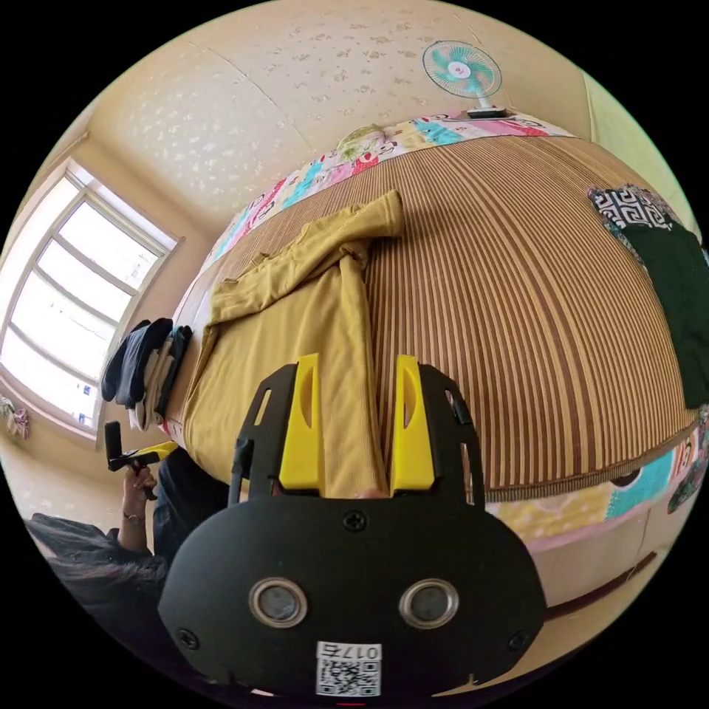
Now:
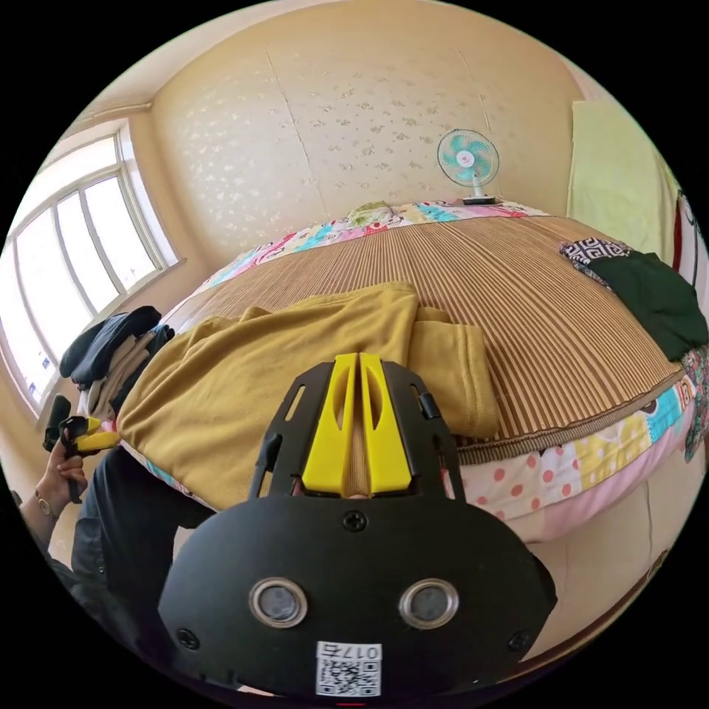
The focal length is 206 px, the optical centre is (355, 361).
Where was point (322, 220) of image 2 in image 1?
[310, 158]
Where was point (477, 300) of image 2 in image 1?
[463, 291]
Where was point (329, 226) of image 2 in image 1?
[319, 163]
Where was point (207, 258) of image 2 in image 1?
[205, 228]
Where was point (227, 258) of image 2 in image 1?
[224, 222]
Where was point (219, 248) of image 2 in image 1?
[213, 215]
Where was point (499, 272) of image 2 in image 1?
[503, 235]
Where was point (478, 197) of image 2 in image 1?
[485, 109]
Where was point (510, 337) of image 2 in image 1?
[487, 362]
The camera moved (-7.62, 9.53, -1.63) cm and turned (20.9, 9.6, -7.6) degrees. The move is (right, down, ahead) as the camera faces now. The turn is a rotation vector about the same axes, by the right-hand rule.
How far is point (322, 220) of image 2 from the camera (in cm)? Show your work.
In image 1: (310, 158)
Lens distortion: too large to triangulate
Depth by eye ≈ 126.9 cm
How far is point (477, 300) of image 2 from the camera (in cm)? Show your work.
In image 1: (463, 291)
Lens distortion: too large to triangulate
Depth by eye ≈ 23.2 cm
